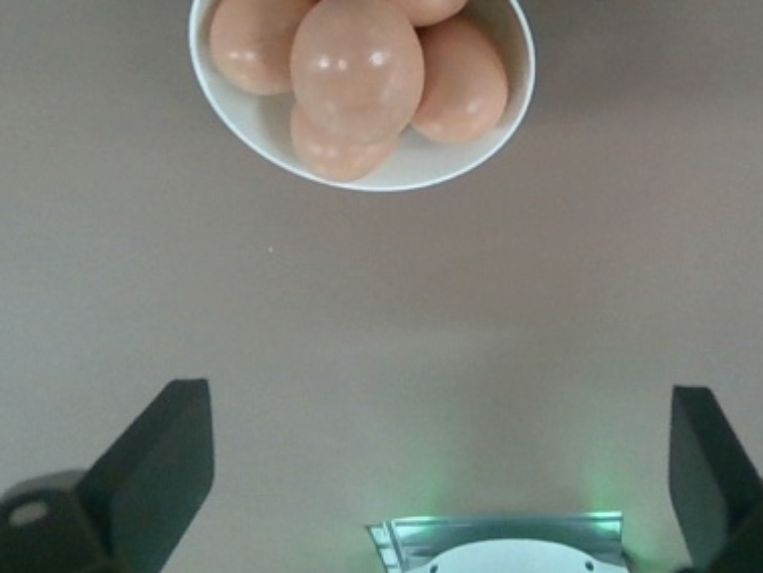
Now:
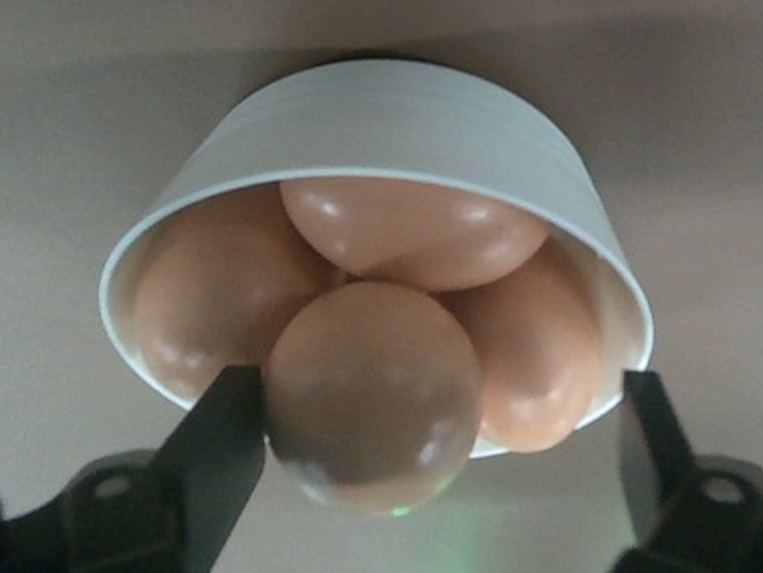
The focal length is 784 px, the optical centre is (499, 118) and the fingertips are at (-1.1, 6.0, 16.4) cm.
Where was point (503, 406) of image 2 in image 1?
[438, 111]
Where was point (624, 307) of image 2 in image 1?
[522, 61]
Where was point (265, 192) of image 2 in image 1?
out of view
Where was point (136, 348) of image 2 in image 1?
[209, 64]
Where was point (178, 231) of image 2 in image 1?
out of view
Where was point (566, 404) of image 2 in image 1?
[478, 115]
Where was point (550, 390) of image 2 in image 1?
[468, 104]
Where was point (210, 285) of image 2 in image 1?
[259, 12]
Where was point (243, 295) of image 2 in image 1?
[279, 18]
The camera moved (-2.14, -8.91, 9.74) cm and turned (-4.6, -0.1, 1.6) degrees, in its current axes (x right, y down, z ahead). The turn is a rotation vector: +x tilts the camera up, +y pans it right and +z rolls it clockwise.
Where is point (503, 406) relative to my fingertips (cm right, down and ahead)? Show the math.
Same point in image 1: (438, 111)
Lens distortion: small
Without the rotation = (438, 111) rotated by (4.6, 0.1, -1.6) degrees = (438, 50)
Disparity in y = 50 - 406 = -356 px
Pixels from centre = 50 - 118 = -68 px
Depth = (focal length * move down - pixels from centre * move ahead) / disparity = (784 * (-8.91) - (-68) * 9.74) / (-356) = (-6985.44 - (-662.32)) / (-356) = -6323.12 / (-356) = 17.8 cm
Right of the camera = (x - centre x) * depth / focal length = (503 - 499) * 17.8 / 784 = 0.1 cm
Down from the camera = (y - centre y) * depth / focal length = (406 - 118) * 17.8 / 784 = 6.5 cm
Offset = (right, down, depth) - fingertips = (0.1, 6.5, 17.8) - (-1.1, 6.0, 16.4) = (1.2, 0.5, 1.4) cm
Is that point where the fingertips would close? maybe
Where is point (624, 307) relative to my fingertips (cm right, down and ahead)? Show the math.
Same point in image 1: (522, 61)
Lens distortion: small
Without the rotation = (522, 61) rotated by (4.6, 0.1, -1.6) degrees = (521, -3)
Disparity in y = -3 - 307 = -310 px
Pixels from centre = -3 - 118 = -121 px
Depth = (focal length * move down - pixels from centre * move ahead) / disparity = (784 * (-8.91) - (-121) * 9.74) / (-310) = (-6985.44 - (-1178.54)) / (-310) = -5806.9 / (-310) = 18.7 cm
Right of the camera = (x - centre x) * depth / focal length = (624 - 499) * 18.7 / 784 = 3.0 cm
Down from the camera = (y - centre y) * depth / focal length = (307 - 118) * 18.7 / 784 = 4.5 cm
Offset = (right, down, depth) - fingertips = (3.0, 4.5, 18.7) - (-1.1, 6.0, 16.4) = (4.1, -1.5, 2.3) cm
Is that point where the fingertips would close? no
